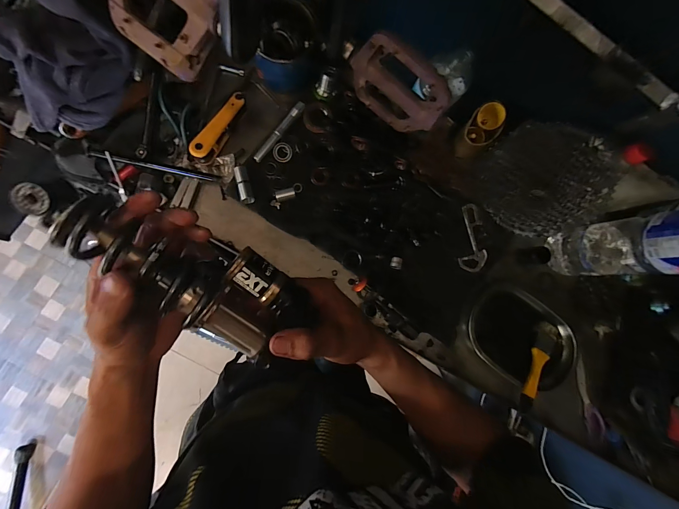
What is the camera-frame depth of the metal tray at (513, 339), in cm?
57.2
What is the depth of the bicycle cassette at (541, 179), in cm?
51.8
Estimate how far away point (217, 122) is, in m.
0.501
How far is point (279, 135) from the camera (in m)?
0.537
